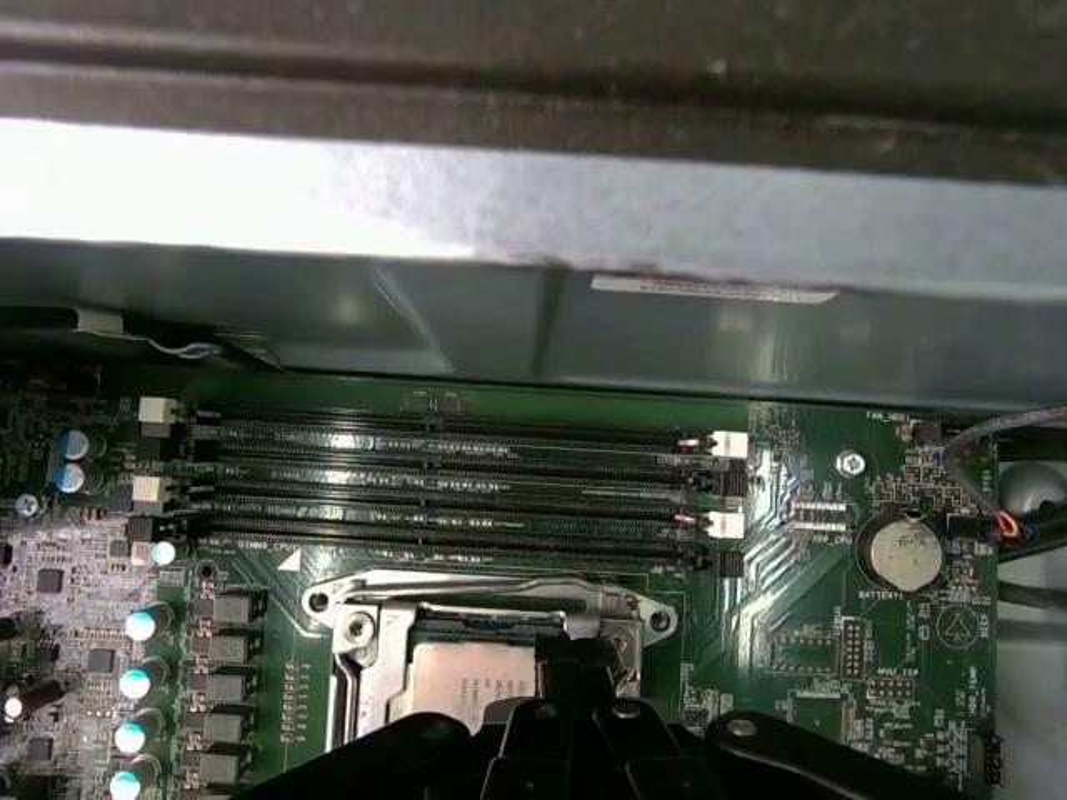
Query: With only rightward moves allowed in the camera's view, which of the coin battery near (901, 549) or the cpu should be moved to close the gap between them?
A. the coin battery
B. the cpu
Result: B
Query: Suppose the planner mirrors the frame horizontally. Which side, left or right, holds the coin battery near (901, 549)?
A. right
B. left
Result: B
